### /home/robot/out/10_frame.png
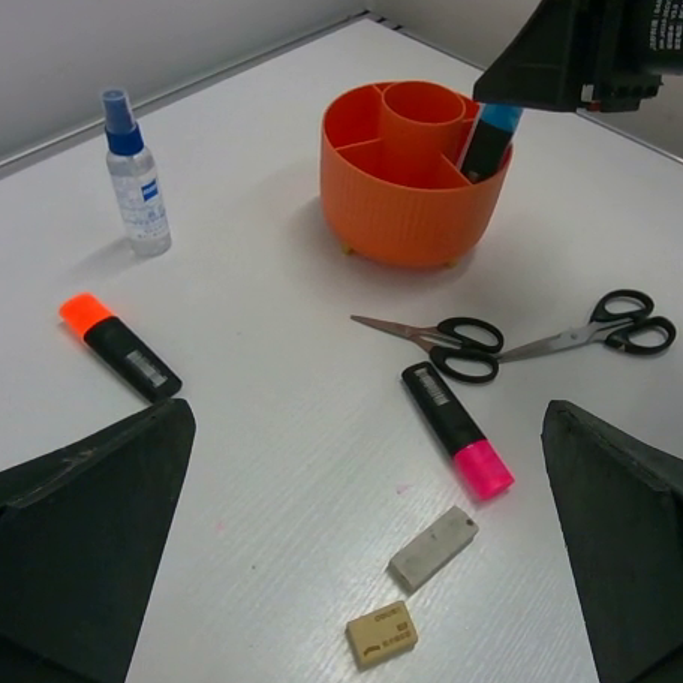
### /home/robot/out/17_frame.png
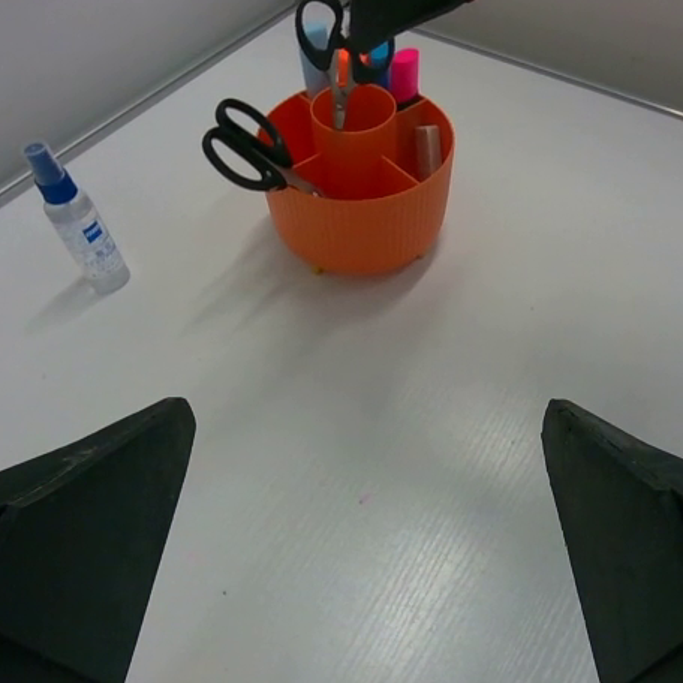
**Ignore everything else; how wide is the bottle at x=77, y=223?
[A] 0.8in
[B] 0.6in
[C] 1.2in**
[C]

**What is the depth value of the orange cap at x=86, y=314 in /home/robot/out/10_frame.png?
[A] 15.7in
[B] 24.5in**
[A]

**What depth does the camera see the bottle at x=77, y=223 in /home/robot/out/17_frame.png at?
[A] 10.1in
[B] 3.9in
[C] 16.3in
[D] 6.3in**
[C]

